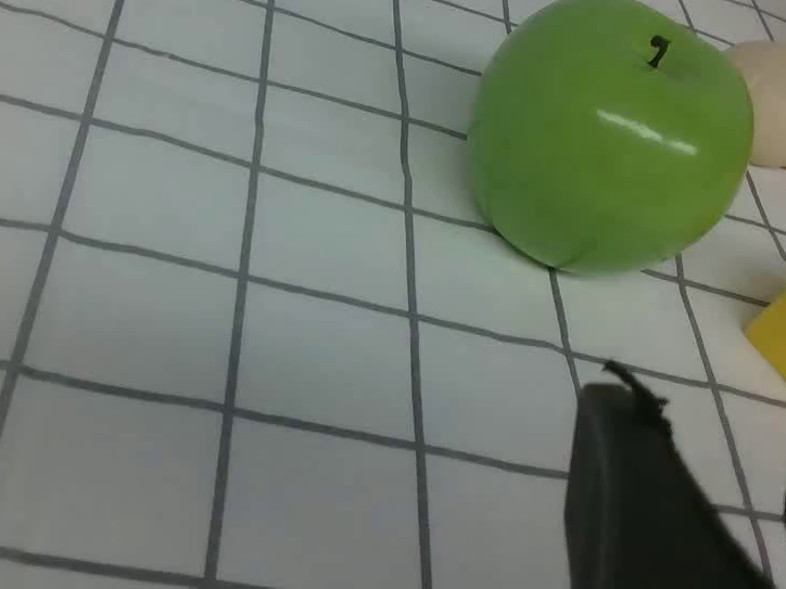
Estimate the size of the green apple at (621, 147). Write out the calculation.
Actual span: about 7.2 cm
Opposite edges: (483, 79), (730, 202)
Span in the image = sqrt((730 - 483)^2 + (202 - 79)^2) = 276 px
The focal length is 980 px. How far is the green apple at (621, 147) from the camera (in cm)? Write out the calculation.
Depth = focal length * actual span / span in the image = 980 * 7.2 / 276 = 25.6 cm
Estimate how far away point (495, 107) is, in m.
0.261
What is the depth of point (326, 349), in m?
0.230
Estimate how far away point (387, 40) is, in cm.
33.0
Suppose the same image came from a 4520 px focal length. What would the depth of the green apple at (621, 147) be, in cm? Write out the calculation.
Depth = focal length * actual span / span in the image = 4520 * 7.2 / 276 = 117.9 cm
